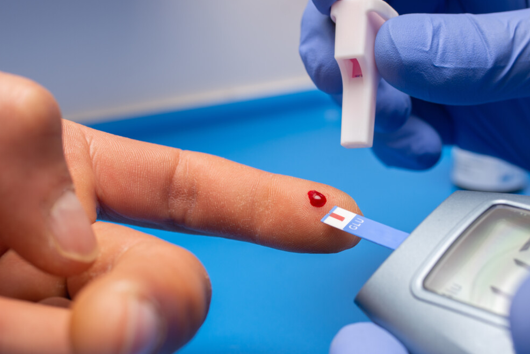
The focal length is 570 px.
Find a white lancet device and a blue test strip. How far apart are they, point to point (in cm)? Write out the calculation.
White lancet device: pixel (357, 64), depth ≈ 14.0 cm
Blue test strip: pixel (364, 227), depth ≈ 13.1 cm
Offset in the image plane ≈ 4.0 cm
Depth offset = 14.0 - 13.1 = 0.9 cm
Total distance = √(offset in the image plane² + depth offset²) = √(4.0² + 0.9²) = 4.1 cm
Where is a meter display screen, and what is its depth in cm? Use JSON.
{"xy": [499, 255], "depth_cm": 11.1}
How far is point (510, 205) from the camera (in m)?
0.12
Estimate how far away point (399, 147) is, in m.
0.20
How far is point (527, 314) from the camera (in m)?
0.09
